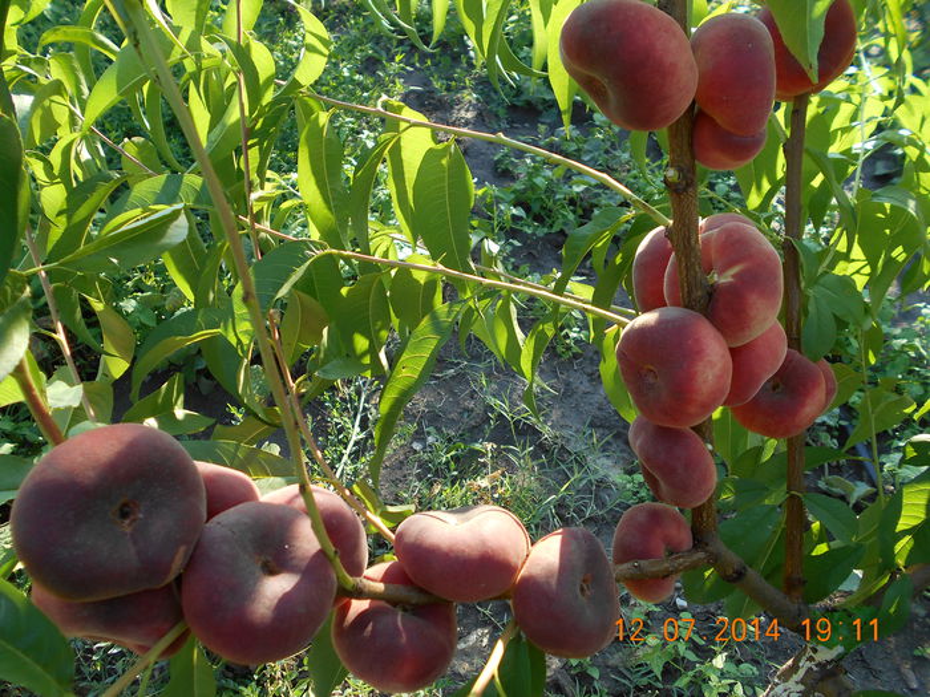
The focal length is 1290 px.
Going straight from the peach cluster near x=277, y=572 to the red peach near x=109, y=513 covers 6.7 centimetres.
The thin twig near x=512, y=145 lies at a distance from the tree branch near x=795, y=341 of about 17.1 centimetres.
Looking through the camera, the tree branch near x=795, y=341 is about 63.7 centimetres away.
